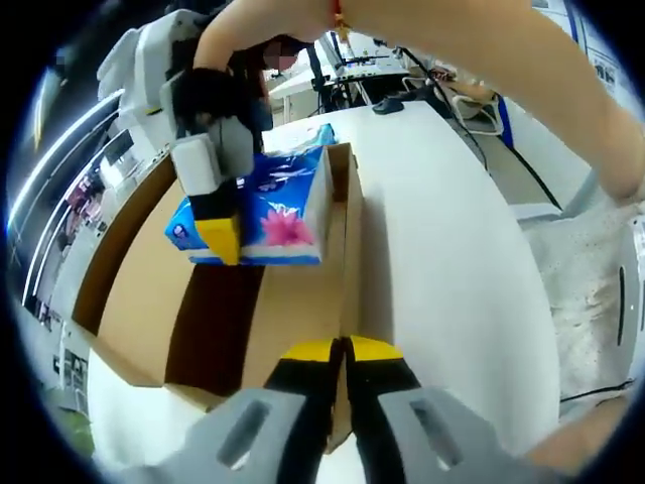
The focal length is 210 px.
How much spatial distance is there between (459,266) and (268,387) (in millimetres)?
216

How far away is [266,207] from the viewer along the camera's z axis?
120mm

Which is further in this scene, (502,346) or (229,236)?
(502,346)

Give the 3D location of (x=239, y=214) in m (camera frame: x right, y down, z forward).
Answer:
(-0.061, -0.019, 0.120)

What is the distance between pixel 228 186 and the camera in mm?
106

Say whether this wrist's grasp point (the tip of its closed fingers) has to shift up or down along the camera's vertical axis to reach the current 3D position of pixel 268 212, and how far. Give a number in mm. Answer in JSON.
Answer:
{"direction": "up", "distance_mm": 70}

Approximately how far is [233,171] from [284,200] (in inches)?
1.40

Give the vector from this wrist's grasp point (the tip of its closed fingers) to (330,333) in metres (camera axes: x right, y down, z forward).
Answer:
(-0.005, 0.037, 0.073)

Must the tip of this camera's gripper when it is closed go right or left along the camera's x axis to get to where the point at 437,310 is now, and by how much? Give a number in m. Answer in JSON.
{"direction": "right", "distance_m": 0.101}

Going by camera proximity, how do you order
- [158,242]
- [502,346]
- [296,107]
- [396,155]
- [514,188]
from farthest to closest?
[296,107] > [514,188] > [396,155] > [158,242] > [502,346]

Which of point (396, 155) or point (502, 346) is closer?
point (502, 346)

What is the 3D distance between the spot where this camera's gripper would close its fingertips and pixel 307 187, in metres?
0.087

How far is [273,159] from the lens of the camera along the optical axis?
147 mm

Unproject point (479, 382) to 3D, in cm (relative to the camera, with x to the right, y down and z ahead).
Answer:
(12.9, 12.6, 13.0)

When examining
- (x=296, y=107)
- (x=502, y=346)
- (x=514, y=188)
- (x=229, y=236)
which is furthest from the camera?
(x=296, y=107)

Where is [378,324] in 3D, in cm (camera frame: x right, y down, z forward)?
(4.0, 7.7, 19.4)

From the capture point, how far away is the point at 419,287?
20.5cm

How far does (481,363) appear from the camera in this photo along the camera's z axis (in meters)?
0.140

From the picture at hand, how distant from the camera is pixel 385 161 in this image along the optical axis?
0.350m

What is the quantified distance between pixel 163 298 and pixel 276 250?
0.136m

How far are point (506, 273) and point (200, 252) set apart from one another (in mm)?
305

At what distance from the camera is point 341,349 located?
10.9 centimetres

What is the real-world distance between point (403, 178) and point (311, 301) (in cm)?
22.9

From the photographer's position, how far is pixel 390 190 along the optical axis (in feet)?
0.993

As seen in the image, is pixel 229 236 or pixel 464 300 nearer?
pixel 229 236

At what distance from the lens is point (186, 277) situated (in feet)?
0.541

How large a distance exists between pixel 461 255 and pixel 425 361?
0.123m
